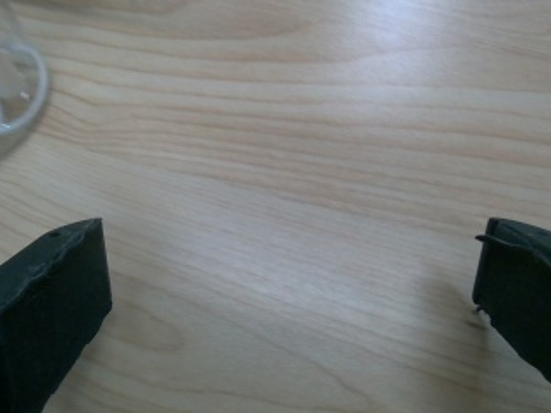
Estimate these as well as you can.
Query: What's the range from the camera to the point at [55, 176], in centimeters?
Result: ~11.7 cm
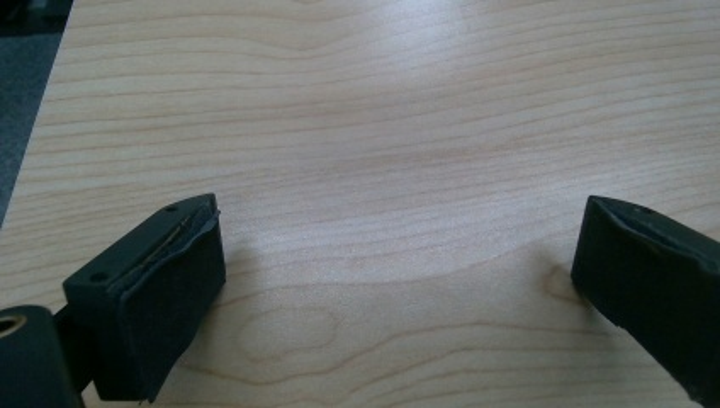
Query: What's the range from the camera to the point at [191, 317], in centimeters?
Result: ~7.4 cm
